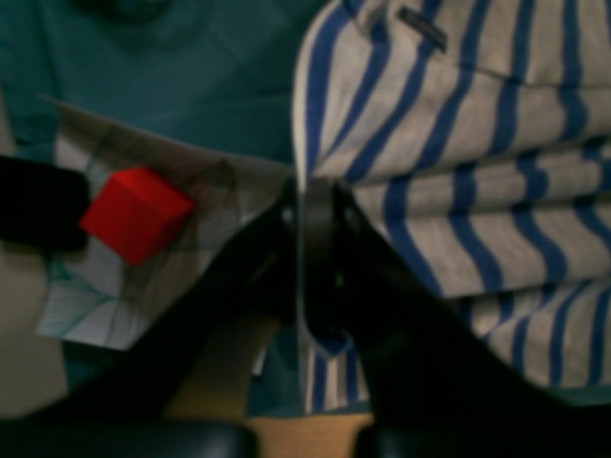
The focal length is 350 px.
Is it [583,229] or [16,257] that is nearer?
[583,229]

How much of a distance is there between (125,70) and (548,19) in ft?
0.634

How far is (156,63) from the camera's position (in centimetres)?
16.7

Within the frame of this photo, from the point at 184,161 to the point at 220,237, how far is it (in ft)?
0.132

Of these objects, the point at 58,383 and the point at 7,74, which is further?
the point at 58,383

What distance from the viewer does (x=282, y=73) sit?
162 millimetres

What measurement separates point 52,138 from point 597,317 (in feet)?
0.962

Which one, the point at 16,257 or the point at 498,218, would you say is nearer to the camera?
the point at 498,218

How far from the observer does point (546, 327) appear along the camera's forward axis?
0.174 m

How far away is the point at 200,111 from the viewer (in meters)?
0.169

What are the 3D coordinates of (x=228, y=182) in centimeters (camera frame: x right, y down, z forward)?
(-3.7, -2.3, 16.8)

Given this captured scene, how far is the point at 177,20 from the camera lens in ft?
0.530

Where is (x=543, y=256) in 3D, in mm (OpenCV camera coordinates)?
(113, 13, 159)

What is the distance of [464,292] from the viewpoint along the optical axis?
161mm

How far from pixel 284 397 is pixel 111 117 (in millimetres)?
176

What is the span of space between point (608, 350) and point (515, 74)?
0.485ft

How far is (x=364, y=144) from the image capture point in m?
0.148

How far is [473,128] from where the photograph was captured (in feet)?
0.492

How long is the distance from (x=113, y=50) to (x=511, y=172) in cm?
19.5

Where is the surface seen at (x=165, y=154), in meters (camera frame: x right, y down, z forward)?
(-0.065, -0.035, 0.164)

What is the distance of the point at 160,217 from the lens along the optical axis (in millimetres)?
149
